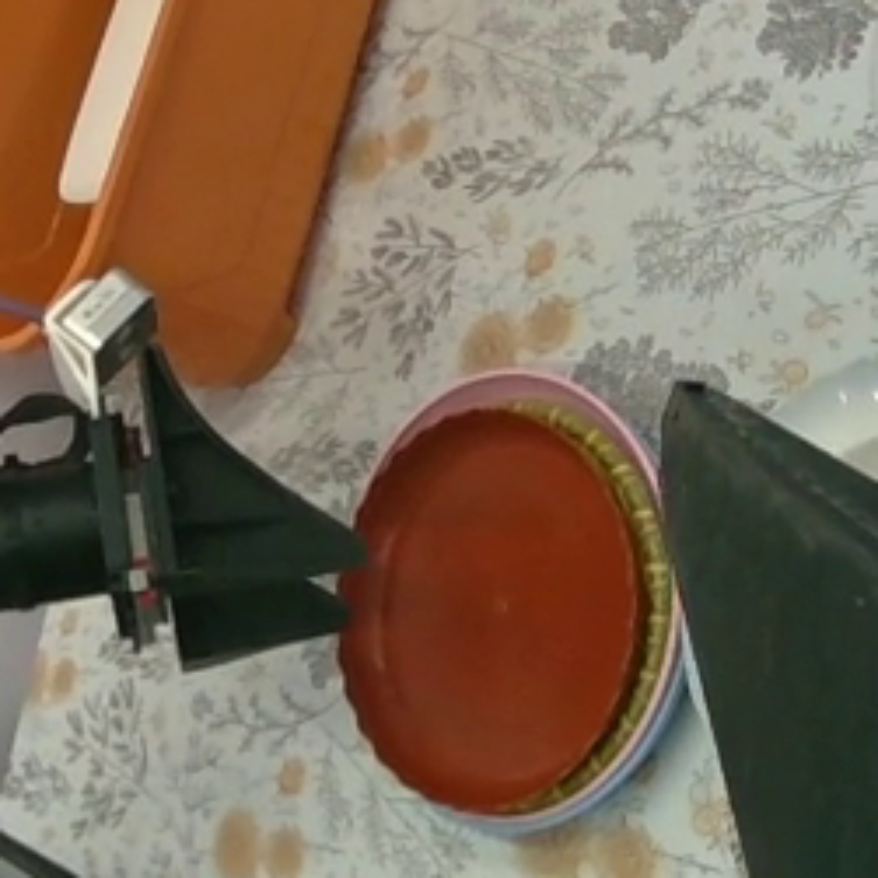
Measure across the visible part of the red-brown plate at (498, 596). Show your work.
True size ≈ 16.9 cm
Edge pixels: (443, 801), (537, 424)
Size in pixels = √((537 − 443)² + (801 − 424)²) = 389 px
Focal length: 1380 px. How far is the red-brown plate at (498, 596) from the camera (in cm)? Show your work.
Depth = focal length × true size ÷ size in pixels = 1380 × 16.9 ÷ 389 = 60.0 cm
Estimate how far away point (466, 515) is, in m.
0.643
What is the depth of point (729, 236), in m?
0.625
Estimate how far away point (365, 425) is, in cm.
77.2
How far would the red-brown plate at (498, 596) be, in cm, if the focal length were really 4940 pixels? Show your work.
Depth = focal length × true size ÷ size in pixels = 4940 × 16.9 ÷ 389 = 214.6 cm
